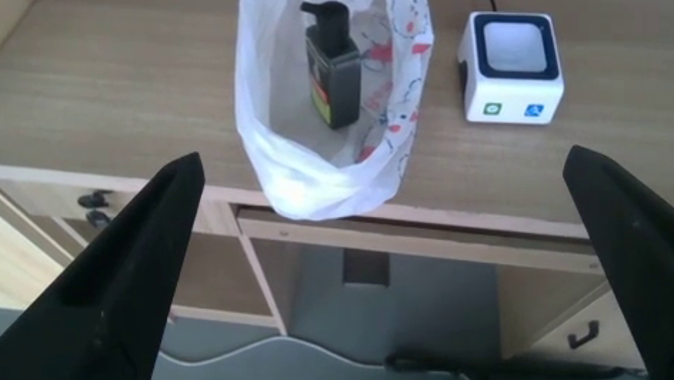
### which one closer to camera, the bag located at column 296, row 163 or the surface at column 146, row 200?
Of the bag located at column 296, row 163 and the surface at column 146, row 200, the lower depth value goes to the surface at column 146, row 200.

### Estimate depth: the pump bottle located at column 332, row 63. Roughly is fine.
The pump bottle located at column 332, row 63 is at a depth of 449 millimetres.

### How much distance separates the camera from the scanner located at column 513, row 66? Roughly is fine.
The distance from the camera to the scanner located at column 513, row 66 comes out to 504 millimetres.

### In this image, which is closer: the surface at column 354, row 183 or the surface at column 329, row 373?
Looking at the surface at column 354, row 183 and the surface at column 329, row 373, what sits nearer the lens is the surface at column 354, row 183.

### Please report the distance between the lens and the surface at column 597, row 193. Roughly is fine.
The surface at column 597, row 193 has a depth from the camera of 109 millimetres.

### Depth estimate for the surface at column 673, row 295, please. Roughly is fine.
The range from the camera to the surface at column 673, row 295 is 83 millimetres.

